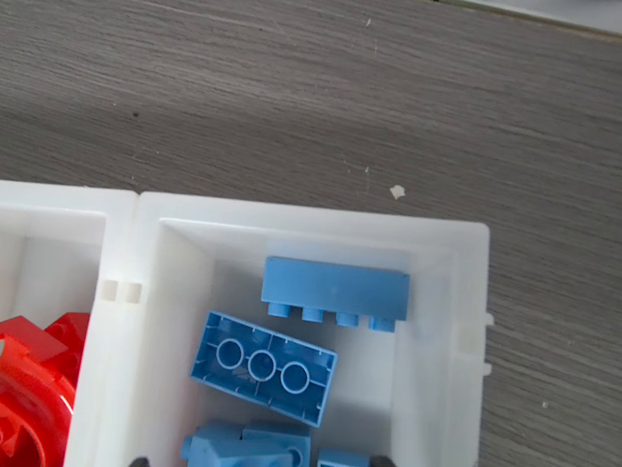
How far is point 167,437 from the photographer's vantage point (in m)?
0.15

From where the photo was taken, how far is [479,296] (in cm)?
12.4

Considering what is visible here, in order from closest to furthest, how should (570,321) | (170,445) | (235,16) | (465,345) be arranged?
1. (465,345)
2. (170,445)
3. (570,321)
4. (235,16)

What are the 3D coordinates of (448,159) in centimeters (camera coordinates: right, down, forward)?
(7.2, -3.6, 22.0)

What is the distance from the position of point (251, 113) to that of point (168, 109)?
2.05 inches

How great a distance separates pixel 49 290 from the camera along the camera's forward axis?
0.20 metres

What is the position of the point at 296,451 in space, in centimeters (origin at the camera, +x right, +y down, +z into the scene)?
(-0.7, 8.7, 15.8)

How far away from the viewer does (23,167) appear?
224mm

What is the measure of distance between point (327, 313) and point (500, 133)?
13.0 cm

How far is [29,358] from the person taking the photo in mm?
152

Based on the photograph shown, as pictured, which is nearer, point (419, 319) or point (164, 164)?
point (419, 319)

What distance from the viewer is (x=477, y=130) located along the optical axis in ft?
0.73

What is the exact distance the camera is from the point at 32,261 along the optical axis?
0.679 feet

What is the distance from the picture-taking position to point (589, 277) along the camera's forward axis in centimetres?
20.6

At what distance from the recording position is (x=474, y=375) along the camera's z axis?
0.389 feet

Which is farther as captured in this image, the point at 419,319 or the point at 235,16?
the point at 235,16

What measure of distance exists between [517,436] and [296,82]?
209 millimetres

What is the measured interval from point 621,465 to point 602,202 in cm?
11.7

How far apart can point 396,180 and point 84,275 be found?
0.600ft

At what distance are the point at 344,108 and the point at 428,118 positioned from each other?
0.05 meters

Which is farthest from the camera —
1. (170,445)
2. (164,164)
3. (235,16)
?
(235,16)

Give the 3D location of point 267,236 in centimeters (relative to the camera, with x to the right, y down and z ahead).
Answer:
(-1.7, 0.1, 13.6)

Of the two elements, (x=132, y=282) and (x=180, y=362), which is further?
(x=180, y=362)
